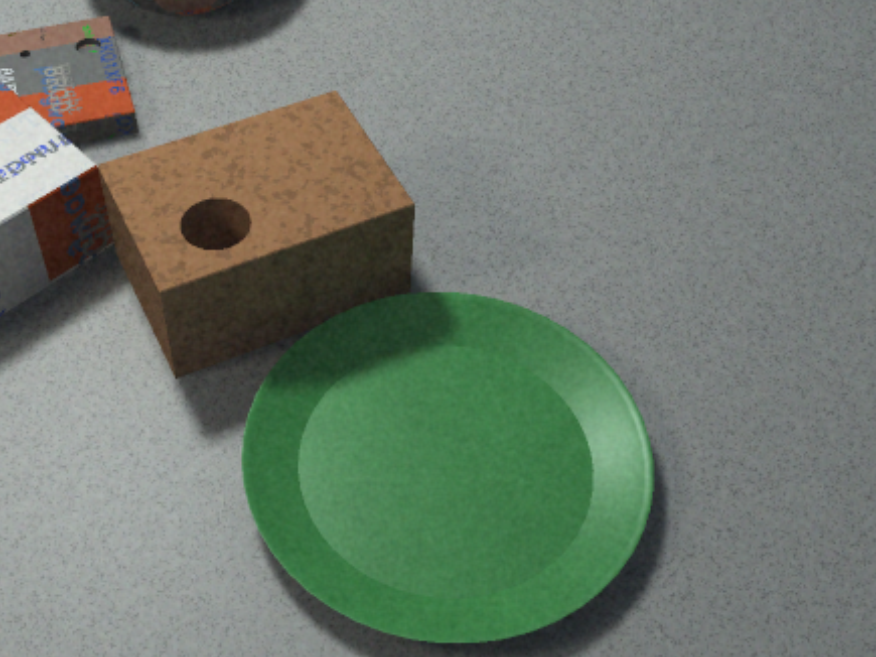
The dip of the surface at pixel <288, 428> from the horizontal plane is 23 degrees.
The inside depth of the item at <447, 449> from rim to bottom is 0.3 in.
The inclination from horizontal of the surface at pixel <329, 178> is 0 degrees.
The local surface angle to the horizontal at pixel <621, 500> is 24 degrees.
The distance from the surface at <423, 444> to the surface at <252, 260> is 3.5 in.
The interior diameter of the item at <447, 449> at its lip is 5.5 in.
